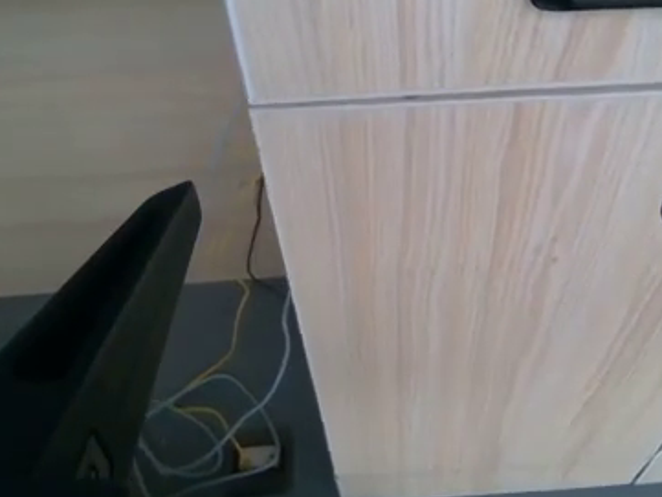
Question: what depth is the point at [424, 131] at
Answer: ~37.6 cm

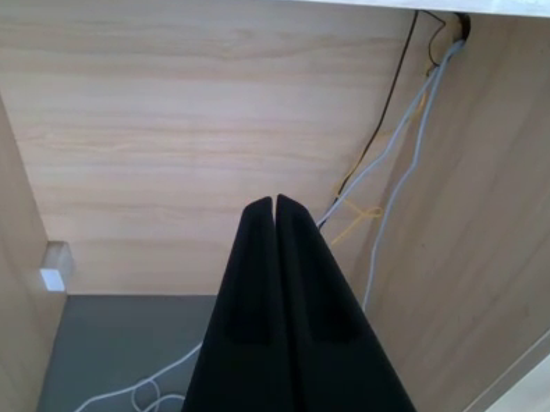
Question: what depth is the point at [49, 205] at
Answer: ~95.9 cm

